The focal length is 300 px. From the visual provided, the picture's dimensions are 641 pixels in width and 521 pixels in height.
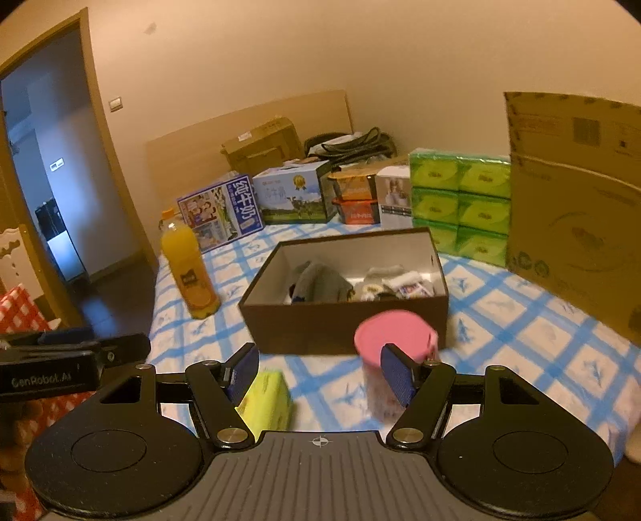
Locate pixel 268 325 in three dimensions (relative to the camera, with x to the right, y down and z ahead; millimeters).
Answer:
(-89, 83, 502)

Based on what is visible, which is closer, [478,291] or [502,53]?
[478,291]

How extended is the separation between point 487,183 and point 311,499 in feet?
2.243

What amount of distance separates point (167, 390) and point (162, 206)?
1896 mm

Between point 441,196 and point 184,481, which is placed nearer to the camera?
point 184,481

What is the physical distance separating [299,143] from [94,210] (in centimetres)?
224.4

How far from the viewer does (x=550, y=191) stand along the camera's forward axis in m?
0.417

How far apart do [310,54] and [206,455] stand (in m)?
2.188

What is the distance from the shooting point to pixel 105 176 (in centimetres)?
223.5

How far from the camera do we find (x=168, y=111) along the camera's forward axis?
56.99 inches

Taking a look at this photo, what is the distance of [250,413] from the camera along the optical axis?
34.1 centimetres

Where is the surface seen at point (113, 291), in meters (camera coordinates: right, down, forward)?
(-1.875, 0.142, 2.254)

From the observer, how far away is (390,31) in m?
1.145

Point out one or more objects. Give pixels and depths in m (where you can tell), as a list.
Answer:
- yellow-green soft pack [267,401]: 0.358 m
- open brown box [345,321]: 0.459 m
- big cardboard box [577,209]
- orange juice bottle [190,273]: 0.648 m
- pink-lidded tub [393,337]

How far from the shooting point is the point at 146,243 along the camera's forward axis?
1.729m

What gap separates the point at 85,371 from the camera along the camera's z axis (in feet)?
0.381

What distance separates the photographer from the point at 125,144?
1.422 metres

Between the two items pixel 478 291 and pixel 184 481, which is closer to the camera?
pixel 184 481
